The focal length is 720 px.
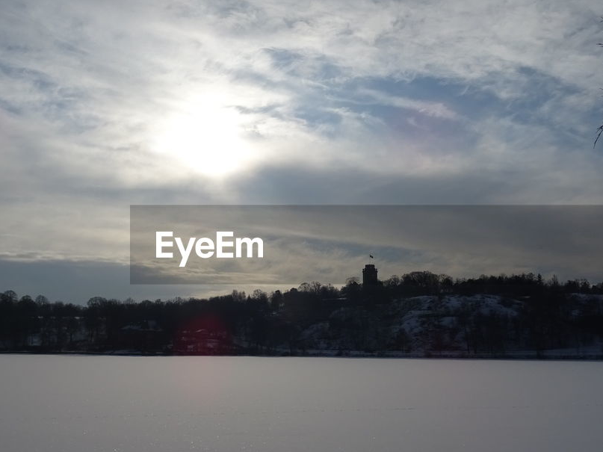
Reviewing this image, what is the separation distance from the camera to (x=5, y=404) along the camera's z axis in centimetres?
2908

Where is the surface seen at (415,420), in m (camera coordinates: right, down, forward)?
(4.02, 6.87, 25.46)

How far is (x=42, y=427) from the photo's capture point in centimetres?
2175

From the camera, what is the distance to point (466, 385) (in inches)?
1870

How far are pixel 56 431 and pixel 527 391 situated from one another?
29617 mm

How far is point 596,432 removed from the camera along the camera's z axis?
73.4 feet

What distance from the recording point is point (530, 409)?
30368mm

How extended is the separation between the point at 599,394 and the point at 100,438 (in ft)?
97.4

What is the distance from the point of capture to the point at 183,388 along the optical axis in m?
41.6

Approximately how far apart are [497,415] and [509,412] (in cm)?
146

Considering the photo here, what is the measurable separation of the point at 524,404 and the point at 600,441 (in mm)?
12550

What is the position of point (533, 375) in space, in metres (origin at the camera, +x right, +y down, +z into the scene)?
(20.41, 13.22, 64.19)

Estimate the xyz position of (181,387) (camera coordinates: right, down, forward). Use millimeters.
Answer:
(-7238, 9765, 43106)

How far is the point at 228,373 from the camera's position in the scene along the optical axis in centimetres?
6292

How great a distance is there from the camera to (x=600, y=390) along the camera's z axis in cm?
4274

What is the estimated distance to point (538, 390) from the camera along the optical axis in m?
42.8
